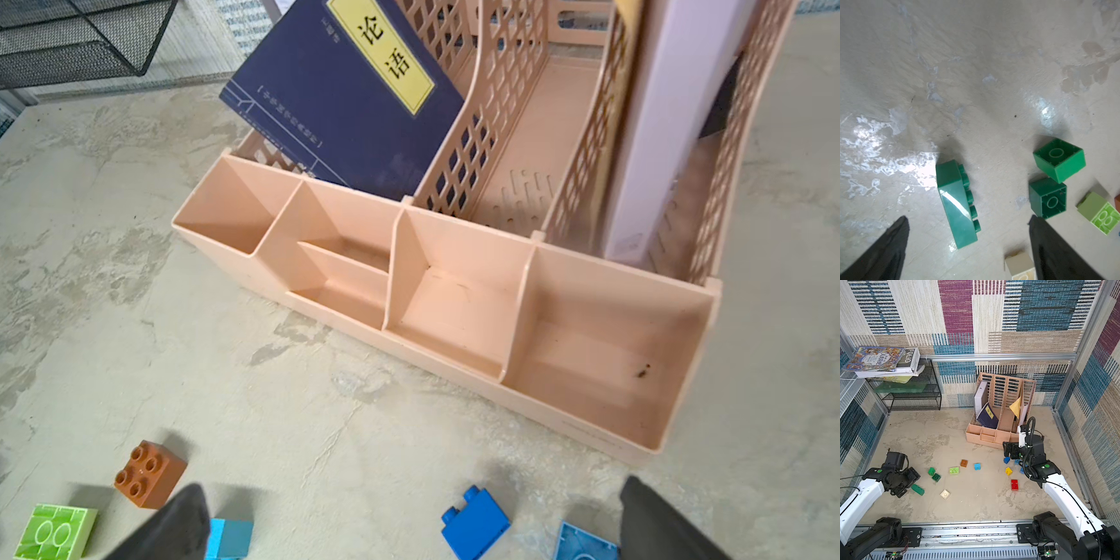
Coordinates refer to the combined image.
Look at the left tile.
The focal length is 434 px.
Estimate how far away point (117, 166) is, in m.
0.529
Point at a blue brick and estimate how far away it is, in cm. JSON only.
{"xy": [475, 523], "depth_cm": 22.7}
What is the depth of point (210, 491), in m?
0.302
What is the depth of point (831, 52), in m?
0.352
